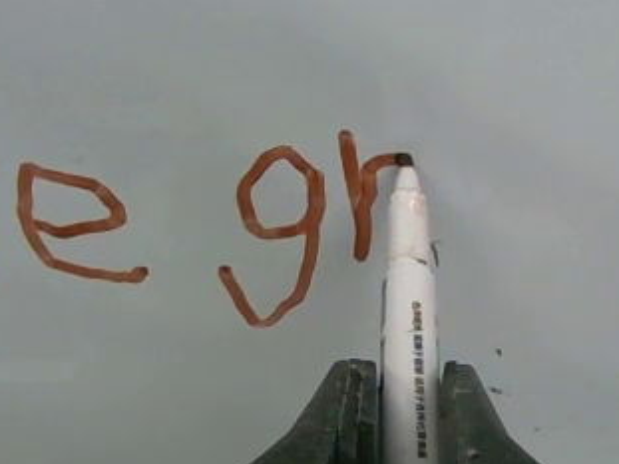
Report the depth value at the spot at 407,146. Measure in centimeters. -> 18.1 centimeters
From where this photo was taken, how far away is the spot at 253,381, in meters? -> 0.222 meters
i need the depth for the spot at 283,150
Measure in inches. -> 7.3 inches
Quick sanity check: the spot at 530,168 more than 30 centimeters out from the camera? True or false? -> false
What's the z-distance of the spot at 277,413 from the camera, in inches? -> 9.0 inches
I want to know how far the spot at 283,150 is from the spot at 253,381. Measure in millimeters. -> 67 millimeters
